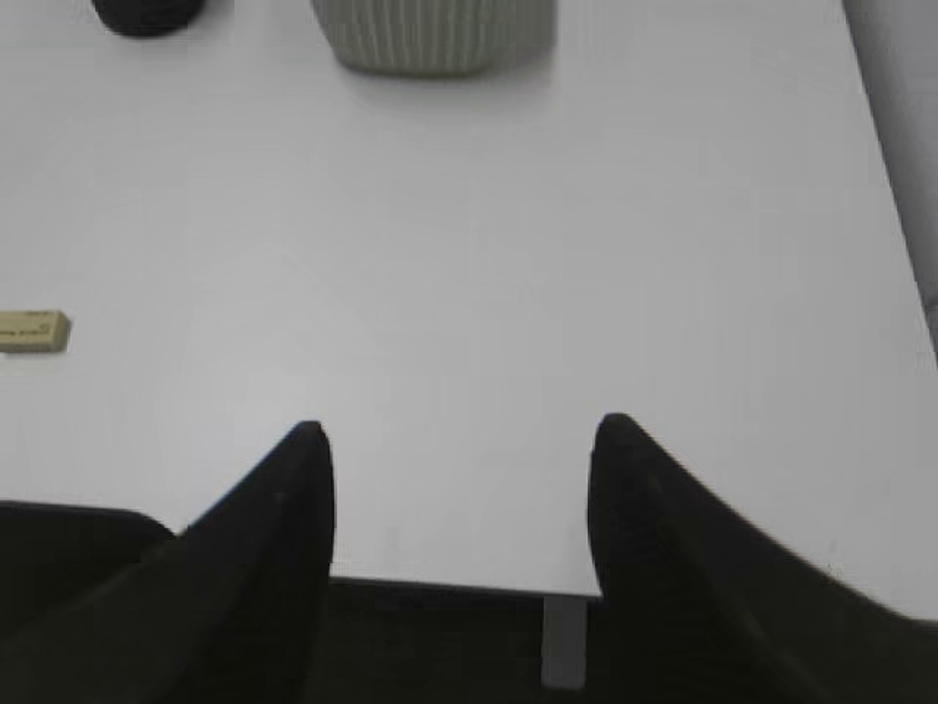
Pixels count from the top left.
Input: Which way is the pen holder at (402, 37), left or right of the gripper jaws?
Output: left
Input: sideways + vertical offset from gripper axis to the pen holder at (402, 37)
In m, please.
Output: left by 0.033 m, up by 0.049 m
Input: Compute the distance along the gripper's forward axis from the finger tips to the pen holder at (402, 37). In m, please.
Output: 0.401 m
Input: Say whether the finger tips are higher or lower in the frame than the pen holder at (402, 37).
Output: lower
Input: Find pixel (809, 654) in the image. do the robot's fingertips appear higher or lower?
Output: higher
